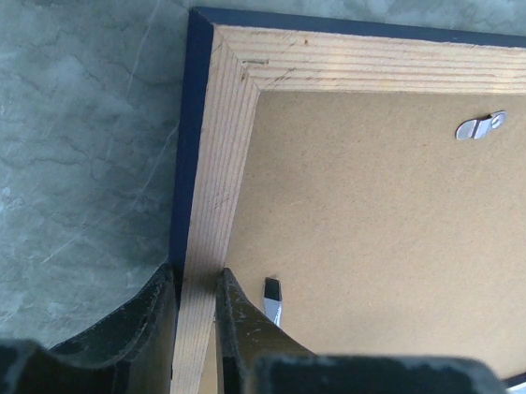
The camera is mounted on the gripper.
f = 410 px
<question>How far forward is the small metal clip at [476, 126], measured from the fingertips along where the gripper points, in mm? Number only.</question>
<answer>47</answer>
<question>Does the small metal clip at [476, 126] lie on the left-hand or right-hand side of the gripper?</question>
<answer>right</answer>
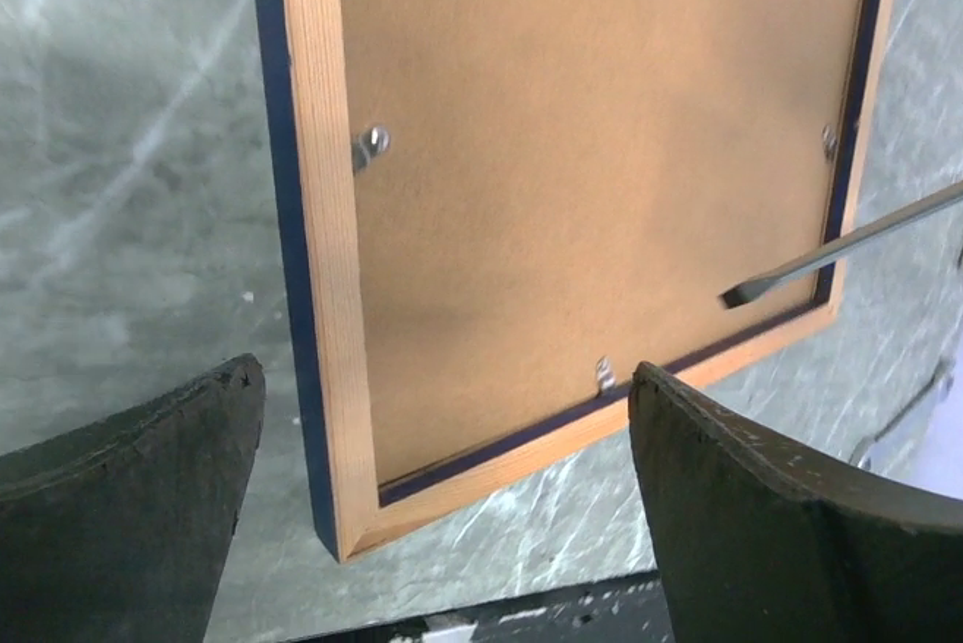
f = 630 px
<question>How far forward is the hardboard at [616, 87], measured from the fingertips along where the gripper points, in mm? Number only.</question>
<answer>128</answer>
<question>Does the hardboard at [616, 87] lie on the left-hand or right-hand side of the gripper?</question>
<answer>right</answer>
